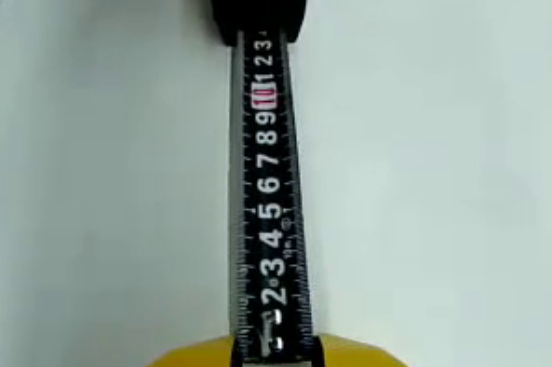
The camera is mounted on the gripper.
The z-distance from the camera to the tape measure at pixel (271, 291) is 12.4 centimeters.
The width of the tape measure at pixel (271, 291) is 2.3 centimeters.
